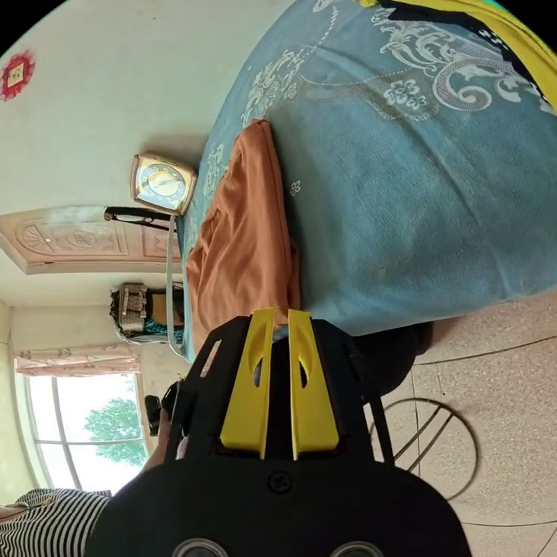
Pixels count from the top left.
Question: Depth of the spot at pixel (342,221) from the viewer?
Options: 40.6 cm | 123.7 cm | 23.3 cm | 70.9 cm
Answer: 23.3 cm

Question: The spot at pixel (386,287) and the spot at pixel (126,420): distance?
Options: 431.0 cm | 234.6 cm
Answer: 431.0 cm

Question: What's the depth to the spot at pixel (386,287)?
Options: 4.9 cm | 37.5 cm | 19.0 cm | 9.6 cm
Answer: 19.0 cm

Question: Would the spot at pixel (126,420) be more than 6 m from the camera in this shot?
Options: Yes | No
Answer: No

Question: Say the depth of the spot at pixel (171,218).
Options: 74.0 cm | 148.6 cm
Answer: 148.6 cm

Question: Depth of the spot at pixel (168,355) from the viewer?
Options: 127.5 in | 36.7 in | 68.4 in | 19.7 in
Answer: 127.5 in

